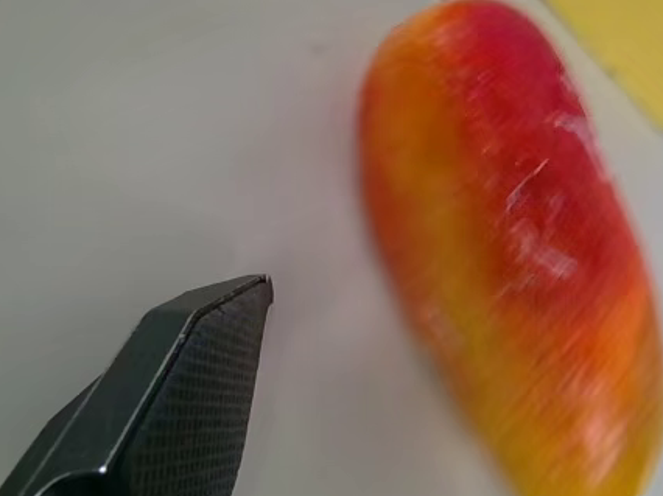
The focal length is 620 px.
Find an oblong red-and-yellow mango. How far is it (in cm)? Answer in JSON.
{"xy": [529, 254], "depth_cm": 11.6}
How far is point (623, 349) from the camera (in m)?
0.125
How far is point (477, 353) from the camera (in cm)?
12.1
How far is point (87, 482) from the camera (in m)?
0.055
